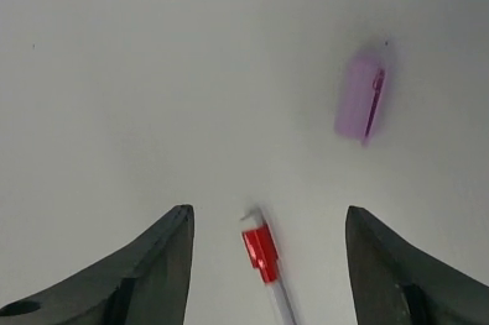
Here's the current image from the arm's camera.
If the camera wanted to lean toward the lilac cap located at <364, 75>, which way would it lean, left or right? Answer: Right.
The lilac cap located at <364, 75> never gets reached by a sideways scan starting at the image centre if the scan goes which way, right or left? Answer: Left.
